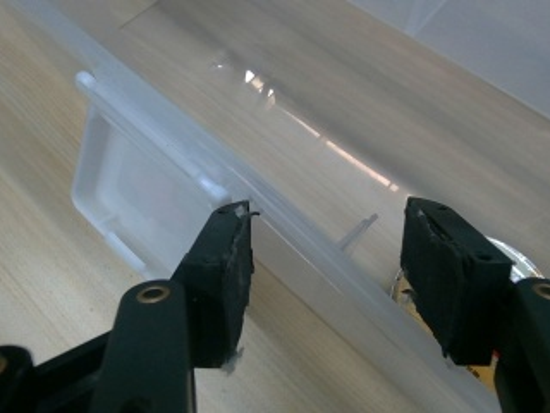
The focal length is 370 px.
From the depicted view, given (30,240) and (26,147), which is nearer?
(30,240)

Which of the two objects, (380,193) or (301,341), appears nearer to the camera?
(301,341)

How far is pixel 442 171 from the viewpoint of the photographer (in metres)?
0.205

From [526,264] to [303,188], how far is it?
12.2 centimetres

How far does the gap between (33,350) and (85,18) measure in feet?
0.690

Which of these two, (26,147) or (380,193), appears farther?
(26,147)

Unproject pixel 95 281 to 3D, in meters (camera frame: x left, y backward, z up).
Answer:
(0.089, -0.191, -0.037)

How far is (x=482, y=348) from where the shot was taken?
0.072 m

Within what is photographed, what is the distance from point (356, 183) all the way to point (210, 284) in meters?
0.150

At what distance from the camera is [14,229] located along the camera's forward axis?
0.665 feet

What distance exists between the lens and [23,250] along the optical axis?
7.80 inches

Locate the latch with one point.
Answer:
(129,188)

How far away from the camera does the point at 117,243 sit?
19.4cm

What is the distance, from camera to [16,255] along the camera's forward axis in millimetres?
197

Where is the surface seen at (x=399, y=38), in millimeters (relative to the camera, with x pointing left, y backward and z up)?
(-83, -242, 111)

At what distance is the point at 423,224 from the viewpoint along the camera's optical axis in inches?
3.33

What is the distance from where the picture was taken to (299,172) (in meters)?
0.208

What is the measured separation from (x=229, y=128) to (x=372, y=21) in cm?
12.4
